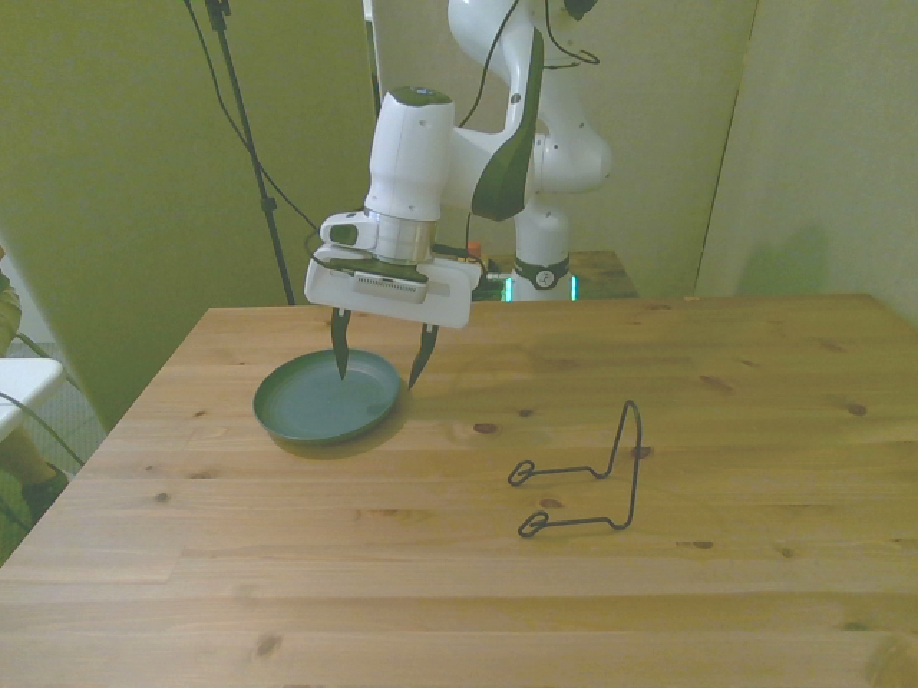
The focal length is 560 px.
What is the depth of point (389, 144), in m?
0.576
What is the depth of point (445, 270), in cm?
65.0
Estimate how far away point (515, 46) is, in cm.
68.2
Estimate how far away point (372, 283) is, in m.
0.656
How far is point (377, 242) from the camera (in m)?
0.614
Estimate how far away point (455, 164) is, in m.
0.647
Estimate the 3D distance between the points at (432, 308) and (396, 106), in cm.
22.6
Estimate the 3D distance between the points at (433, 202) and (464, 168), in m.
0.065
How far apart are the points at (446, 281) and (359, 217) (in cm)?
12.4
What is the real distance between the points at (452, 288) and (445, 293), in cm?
1.1
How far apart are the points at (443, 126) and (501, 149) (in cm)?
9.0
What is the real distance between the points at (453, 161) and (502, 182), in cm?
6.3
